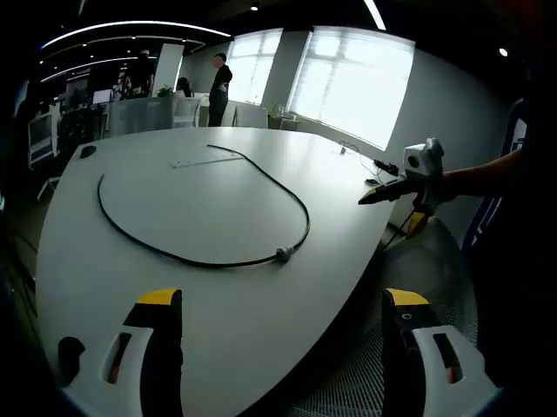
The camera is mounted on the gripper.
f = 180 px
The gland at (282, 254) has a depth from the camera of 1 foot.
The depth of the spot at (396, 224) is 7 feet.
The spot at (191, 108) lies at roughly 7 feet from the camera.
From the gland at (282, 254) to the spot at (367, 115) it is 8 feet.
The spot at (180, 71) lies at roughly 15 feet from the camera.
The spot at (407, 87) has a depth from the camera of 5 feet.
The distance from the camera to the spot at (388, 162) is 7 feet.
